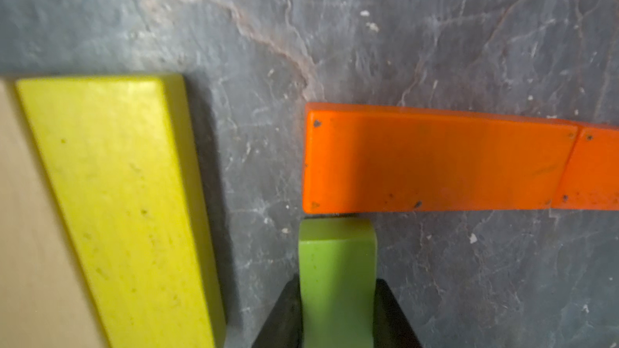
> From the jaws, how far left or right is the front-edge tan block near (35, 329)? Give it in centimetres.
8.7cm left
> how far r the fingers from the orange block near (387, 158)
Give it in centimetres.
5.4cm
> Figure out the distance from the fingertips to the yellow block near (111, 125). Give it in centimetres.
8.5cm
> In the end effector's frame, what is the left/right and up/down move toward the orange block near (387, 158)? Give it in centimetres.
1.4cm right / 5.2cm up
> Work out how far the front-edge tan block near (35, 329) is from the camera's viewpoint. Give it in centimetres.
7.5cm
